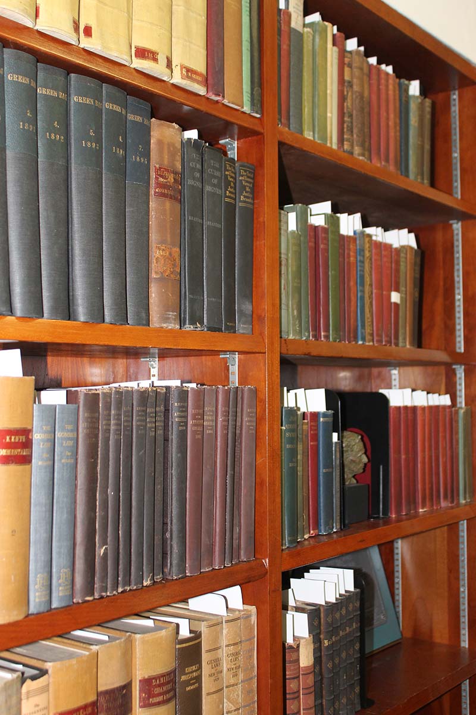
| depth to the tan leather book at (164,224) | 132.9 centimeters |
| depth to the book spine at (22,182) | 118.0 centimeters |
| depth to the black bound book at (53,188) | 121.1 centimeters |
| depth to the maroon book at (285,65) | 155.0 centimeters |
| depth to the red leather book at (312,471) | 156.8 centimeters |
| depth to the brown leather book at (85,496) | 121.8 centimeters |
